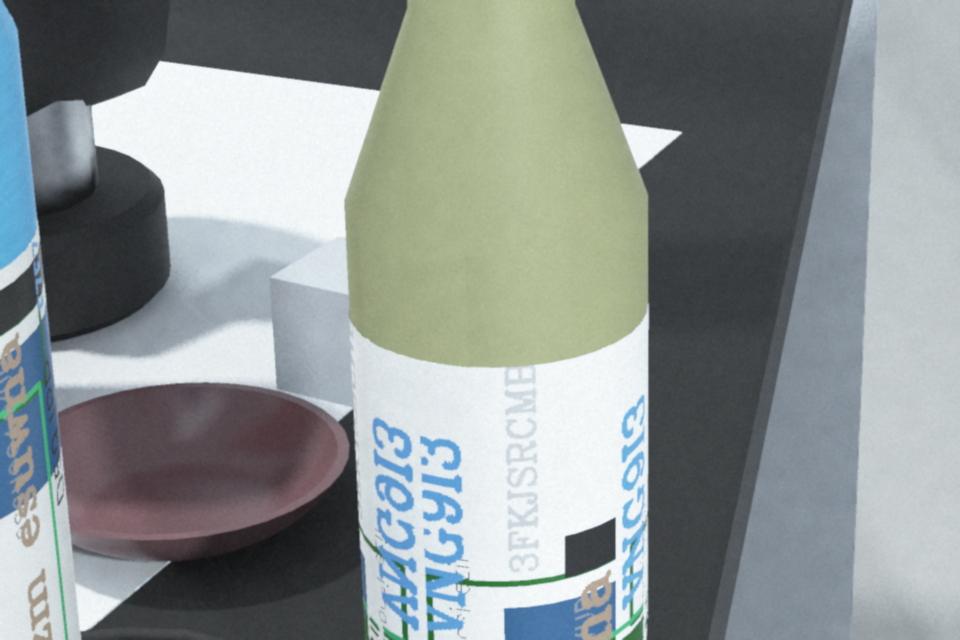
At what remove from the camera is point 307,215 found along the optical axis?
858 mm

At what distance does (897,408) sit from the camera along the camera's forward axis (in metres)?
2.36

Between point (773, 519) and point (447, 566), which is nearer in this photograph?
point (447, 566)

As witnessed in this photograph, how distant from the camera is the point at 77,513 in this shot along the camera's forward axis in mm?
652

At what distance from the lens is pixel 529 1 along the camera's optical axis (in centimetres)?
45.6

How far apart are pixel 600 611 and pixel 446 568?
0.111ft

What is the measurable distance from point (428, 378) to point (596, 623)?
0.07 metres

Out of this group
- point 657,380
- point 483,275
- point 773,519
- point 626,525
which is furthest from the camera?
point 773,519

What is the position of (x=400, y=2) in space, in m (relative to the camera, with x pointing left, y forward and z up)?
(0.035, 1.095, 0.141)

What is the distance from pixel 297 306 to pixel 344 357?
0.02 metres

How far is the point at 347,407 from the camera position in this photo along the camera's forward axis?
717 mm

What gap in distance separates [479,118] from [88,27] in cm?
31.8

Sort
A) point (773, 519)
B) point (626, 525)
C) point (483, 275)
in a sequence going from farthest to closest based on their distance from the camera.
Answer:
1. point (773, 519)
2. point (626, 525)
3. point (483, 275)

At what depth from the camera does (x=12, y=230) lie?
1.404ft

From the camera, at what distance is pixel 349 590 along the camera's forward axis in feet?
2.04

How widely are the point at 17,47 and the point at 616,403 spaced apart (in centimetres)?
13.6

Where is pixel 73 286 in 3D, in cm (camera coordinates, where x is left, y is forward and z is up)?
(12.5, 75.7, 1.0)

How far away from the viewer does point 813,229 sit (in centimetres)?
125.2

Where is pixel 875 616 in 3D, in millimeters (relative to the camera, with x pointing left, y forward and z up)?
(-322, 2010, -241)

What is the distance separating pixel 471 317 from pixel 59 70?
318 millimetres

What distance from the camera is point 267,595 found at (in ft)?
2.04

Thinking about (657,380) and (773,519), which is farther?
(773,519)
